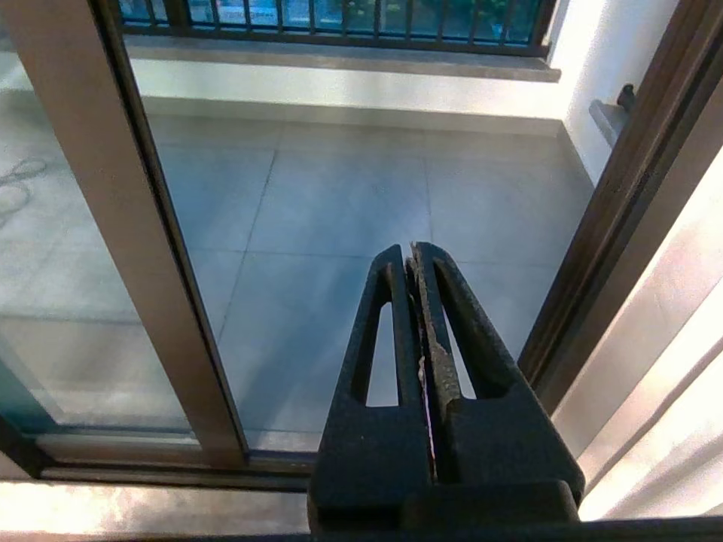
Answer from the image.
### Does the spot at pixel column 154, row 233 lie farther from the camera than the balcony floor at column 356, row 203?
No

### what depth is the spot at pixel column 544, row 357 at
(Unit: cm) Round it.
Approximately 72 cm

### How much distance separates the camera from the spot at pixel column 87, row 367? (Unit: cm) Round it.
Approximately 89 cm

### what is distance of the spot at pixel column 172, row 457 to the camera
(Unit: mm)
Approximately 1040 mm

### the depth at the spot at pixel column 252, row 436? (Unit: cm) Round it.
Approximately 111 cm

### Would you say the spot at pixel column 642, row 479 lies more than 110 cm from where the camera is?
No

